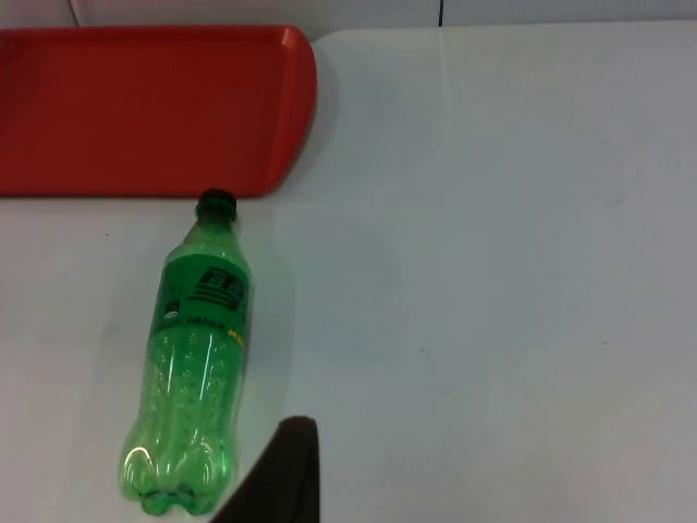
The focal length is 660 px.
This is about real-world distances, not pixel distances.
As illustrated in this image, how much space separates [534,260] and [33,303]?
0.383 m

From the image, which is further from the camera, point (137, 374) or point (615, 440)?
point (137, 374)

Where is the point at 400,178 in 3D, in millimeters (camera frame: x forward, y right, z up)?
(585, 47, 90)

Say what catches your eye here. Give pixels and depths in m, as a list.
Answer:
- tray [151,110]: 0.647 m

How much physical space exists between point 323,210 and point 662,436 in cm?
30.3

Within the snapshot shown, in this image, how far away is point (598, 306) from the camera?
0.487 m

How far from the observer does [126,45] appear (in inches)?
28.41

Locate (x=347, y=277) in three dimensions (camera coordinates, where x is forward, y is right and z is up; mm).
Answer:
(513, 1, 2)

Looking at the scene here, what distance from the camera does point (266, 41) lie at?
2.338 ft

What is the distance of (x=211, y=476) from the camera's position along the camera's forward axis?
0.386m

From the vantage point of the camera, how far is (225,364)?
41.4 cm

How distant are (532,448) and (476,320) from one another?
10.2cm

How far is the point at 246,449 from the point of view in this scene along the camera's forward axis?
1.393 feet

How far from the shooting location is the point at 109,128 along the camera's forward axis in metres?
0.631

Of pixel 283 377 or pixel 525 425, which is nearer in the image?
pixel 525 425

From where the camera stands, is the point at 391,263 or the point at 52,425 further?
the point at 391,263

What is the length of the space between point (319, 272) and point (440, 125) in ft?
0.692

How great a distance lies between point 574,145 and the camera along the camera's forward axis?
0.604 m
